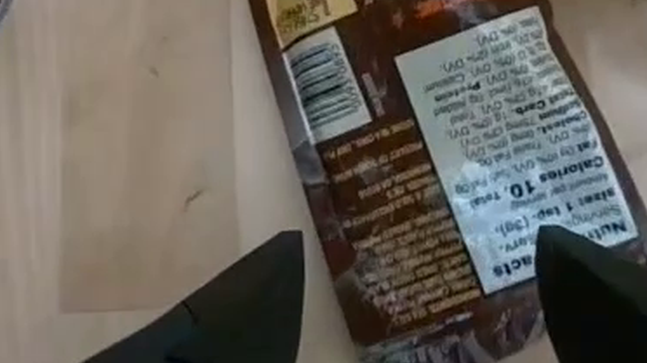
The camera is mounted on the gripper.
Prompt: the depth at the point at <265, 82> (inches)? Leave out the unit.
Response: 6.0

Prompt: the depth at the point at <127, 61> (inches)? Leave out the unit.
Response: 6.1

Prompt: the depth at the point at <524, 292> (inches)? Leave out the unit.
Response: 5.1

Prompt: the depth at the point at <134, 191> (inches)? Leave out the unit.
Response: 6.0

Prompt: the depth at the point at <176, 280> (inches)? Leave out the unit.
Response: 5.9

